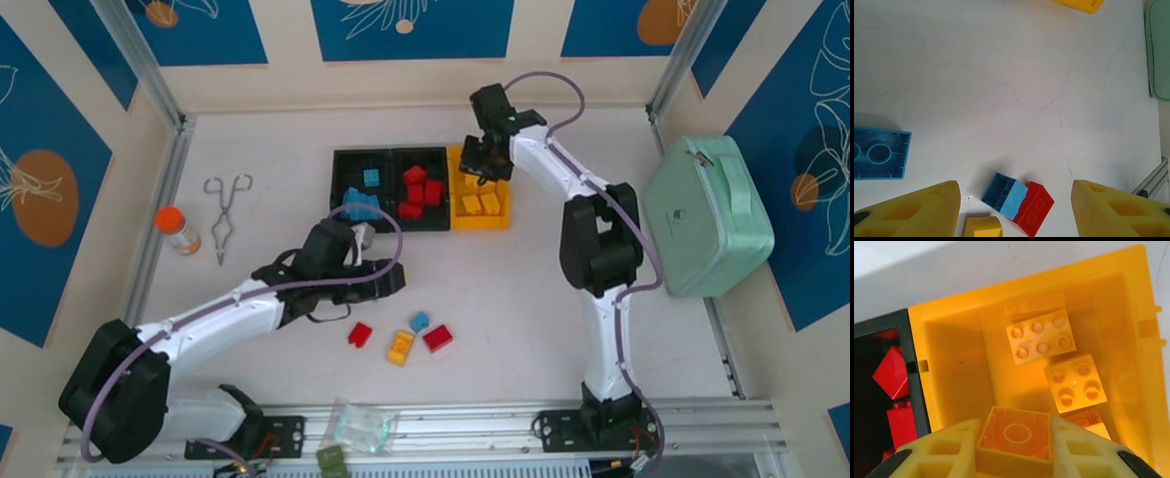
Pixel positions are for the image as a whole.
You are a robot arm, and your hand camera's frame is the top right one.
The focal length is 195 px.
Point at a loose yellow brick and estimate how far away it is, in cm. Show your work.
Location: (983, 228)
Opposite edges: (965, 226), (1001, 226)
Size in the image = 1001 - 965 = 36 px
Actual size ~ 3.4 cm
Depth = focal length * actual size / size in the image = 195 * 3.4 / 36 = 18.4 cm
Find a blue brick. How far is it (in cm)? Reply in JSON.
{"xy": [1004, 195], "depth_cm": 18.4}
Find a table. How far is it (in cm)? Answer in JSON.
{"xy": [1003, 74], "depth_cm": 20.8}
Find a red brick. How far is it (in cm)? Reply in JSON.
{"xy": [1036, 209], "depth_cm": 20.7}
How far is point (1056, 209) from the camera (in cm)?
26.1
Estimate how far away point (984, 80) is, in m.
0.194
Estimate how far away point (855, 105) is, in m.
0.131
